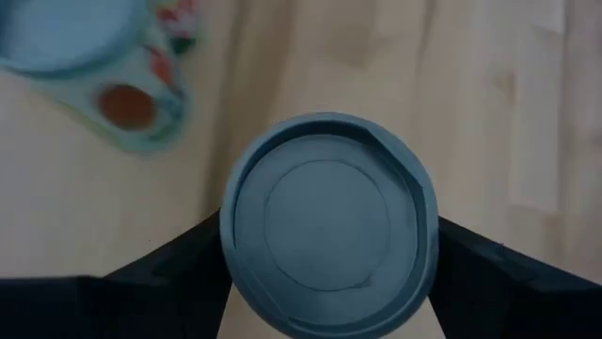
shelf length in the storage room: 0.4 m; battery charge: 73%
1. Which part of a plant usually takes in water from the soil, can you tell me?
The roots
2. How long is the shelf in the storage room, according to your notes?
0.4 m
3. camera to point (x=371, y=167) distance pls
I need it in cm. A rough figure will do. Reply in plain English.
Along the camera's viewing axis, point (x=371, y=167) is 10cm out.
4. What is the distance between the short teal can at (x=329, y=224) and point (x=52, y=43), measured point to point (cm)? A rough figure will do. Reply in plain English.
The real-world distance between the short teal can at (x=329, y=224) and point (x=52, y=43) is approximately 12cm.
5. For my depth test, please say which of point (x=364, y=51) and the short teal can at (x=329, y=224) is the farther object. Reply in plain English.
Out of point (x=364, y=51) and the short teal can at (x=329, y=224), the one further from the camera is point (x=364, y=51).
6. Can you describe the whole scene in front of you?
I'm looking down at a light wood-grain surface, with a round, blue-grey top between my two black fingers. At the upper left is a blurry container with a pale blue top and a colourful printed side.
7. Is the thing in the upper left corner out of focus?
Yes, it looks blurry.
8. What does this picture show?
A round, blue-grey lidded object sits between my dark gripper fingers, above a pale wooden surface.
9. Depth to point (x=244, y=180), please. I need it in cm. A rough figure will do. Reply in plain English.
Measured from the camera, point (x=244, y=180) is 9cm away.
